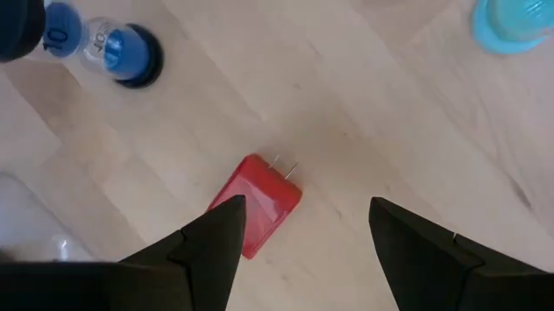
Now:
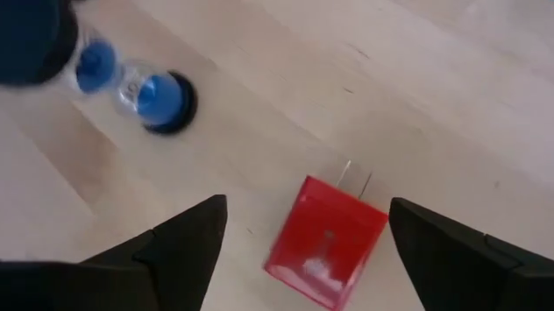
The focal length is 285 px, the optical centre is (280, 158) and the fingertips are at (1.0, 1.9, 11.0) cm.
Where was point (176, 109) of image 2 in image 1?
[142, 66]
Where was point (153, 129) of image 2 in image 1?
[120, 82]
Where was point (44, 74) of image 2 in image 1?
[20, 52]
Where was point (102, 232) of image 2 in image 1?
[67, 160]
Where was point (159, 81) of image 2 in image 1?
[124, 40]
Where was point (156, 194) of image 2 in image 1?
[118, 138]
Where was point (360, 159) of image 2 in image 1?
[292, 147]
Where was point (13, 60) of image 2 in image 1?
out of view
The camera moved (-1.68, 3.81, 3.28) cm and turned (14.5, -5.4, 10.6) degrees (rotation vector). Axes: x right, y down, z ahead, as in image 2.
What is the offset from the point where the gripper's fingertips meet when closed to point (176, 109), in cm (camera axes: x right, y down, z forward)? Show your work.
Same point in image 1: (142, 66)
Lens distortion: small
Corrected for the turn = (142, 66) rotated by (-14.5, 5.4, -10.6) degrees = (171, 165)
Parallax in y = 165 - 109 = 56 px
Pixels from centre = 165 - 158 = 7 px
Depth = (focal length × move down - pixels from centre × move ahead) / parallax = (285 × 3.81 - 7 × 3.28) / 56 = (1085.85 - 22.96) / 56 = 1062.89 / 56 = 19.0 cm
Right of the camera = (x - centre x) × depth / focal length = (176 - 280) × 19.0 / 285 = -6.9 cm
Down from the camera = (y - centre y) × depth / focal length = (109 - 158) × 19.0 / 285 = -3.3 cm
Offset = (right, down, depth) - fingertips = (-6.9, -3.3, 19.0) - (1.0, 1.9, 11.0) = (-7.9, -5.2, 8.0) cm
If I closed now, would that point be between the fingertips? no
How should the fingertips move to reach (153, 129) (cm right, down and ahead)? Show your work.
Same point in image 1: (120, 82)
Lens distortion: small
Corrected for the turn = (120, 82) rotated by (-14.5, 5.4, -10.6) degrees = (153, 183)
Parallax in y = 183 - 129 = 54 px
Pixels from centre = 183 - 158 = 25 px
Depth = (focal length × move down - pixels from centre × move ahead) / parallax = (285 × 3.81 - 25 × 3.28) / 54 = (1085.85 - 82) / 54 = 1003.85 / 54 = 18.6 cm
Right of the camera = (x - centre x) × depth / focal length = (153 - 280) × 18.6 / 285 = -8.3 cm
Down from the camera = (y - centre y) × depth / focal length = (129 - 158) × 18.6 / 285 = -1.9 cm
Offset = (right, down, depth) - fingertips = (-8.3, -1.9, 18.6) - (1.0, 1.9, 11.0) = (-9.3, -3.8, 7.6) cm
If I closed now, would that point be between the fingertips? no
